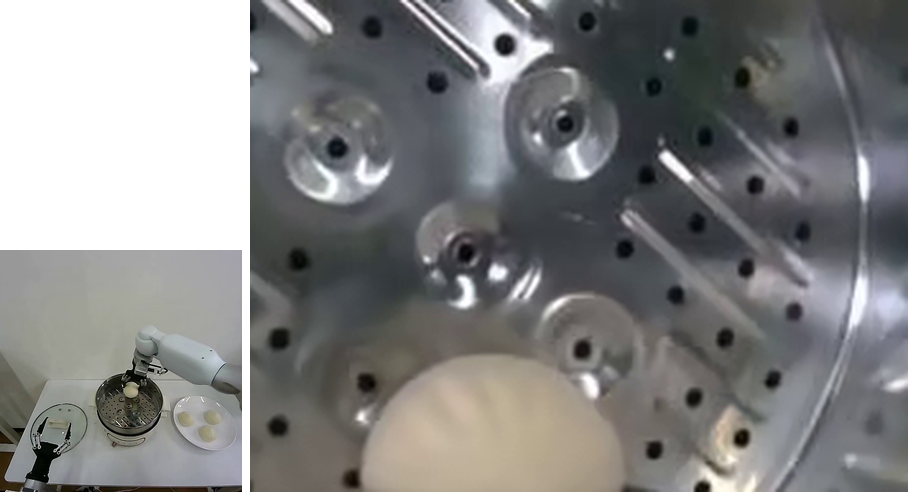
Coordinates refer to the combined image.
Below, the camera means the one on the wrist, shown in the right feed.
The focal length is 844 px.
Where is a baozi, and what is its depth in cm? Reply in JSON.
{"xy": [490, 472], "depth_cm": 22.5}
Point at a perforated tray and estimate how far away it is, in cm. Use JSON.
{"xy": [269, 284], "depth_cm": 25.6}
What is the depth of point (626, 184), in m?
0.278
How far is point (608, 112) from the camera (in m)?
0.273
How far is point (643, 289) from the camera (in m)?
0.284
